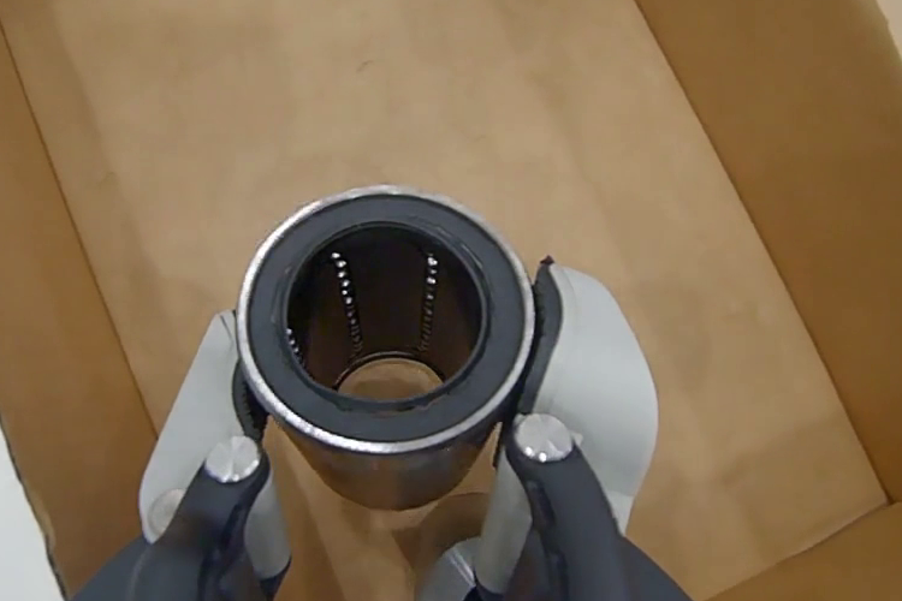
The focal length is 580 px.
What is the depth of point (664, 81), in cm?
18.4
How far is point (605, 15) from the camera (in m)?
0.187
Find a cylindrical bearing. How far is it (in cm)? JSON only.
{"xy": [383, 315], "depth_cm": 13.7}
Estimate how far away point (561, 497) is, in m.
0.080
